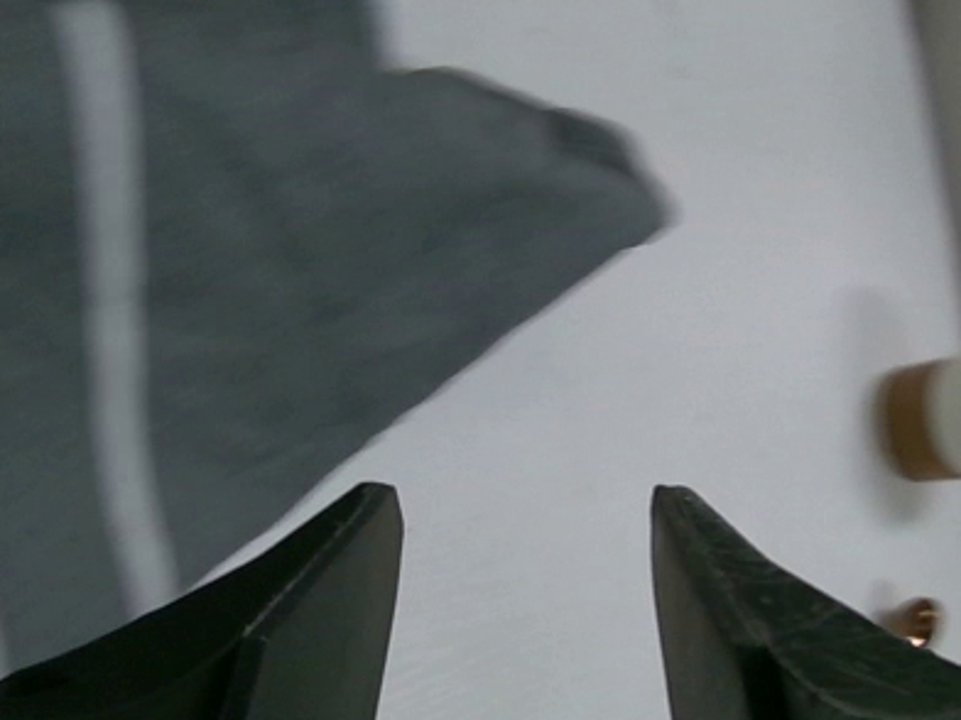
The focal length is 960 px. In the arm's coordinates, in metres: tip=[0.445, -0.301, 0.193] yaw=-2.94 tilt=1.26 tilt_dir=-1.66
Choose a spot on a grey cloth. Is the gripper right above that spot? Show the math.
Grey cloth: at (13, 439)
Going straight down, the gripper lands at: (150, 569)
Error right in the picture ≈ -0.042 m
Error up in the picture ≈ 0.027 m
Picture right, in the arm's axes = (cos(yaw), sin(yaw)) = (cos(-2.94), sin(-2.94)) = (-0.980, -0.200)
Picture up, in the arm's axes = (-sin(yaw), cos(yaw)) = (0.200, -0.980)
Move = error right × picture right + error up × picture up = -0.042 × (-0.980, -0.200) + 0.027 × (0.200, -0.980) = (0.047, -0.018) m
Goal = tip + move = (0.445, -0.301) + (0.047, -0.018) = (0.492, -0.319) m
Length of the move = √(0.047² + (-0.018)²) = 0.050 m
Lined up (within 0.02 m)? 0.050 ≥ 0.02, so no
